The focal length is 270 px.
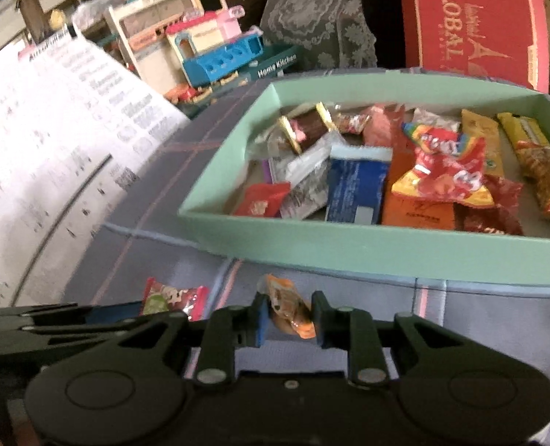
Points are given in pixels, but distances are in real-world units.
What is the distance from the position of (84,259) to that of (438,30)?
76.4 cm

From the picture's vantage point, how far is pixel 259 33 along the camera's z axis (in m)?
0.84

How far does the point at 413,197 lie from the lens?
0.18 m

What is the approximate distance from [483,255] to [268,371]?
0.532 feet

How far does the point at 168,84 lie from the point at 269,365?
931mm

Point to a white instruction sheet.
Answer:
(41, 164)

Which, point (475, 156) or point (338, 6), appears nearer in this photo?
point (475, 156)

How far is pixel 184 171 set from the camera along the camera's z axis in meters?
0.37

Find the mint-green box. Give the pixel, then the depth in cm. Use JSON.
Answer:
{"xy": [353, 242], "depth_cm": 16.6}

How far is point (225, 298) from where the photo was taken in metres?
0.22

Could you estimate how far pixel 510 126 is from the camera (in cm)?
21.8

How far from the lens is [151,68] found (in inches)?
28.59

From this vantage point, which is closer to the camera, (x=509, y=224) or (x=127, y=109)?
(x=509, y=224)

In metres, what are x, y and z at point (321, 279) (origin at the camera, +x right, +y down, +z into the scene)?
(0.035, 0.043, 0.201)

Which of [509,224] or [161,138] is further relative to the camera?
[161,138]

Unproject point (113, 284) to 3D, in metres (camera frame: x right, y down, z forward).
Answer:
(-0.187, 0.069, 0.268)

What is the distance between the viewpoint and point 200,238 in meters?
0.23

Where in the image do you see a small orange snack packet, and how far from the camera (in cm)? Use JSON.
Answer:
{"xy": [287, 307], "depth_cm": 13.1}

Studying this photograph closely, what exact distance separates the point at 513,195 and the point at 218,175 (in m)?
0.27

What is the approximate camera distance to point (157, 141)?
536mm
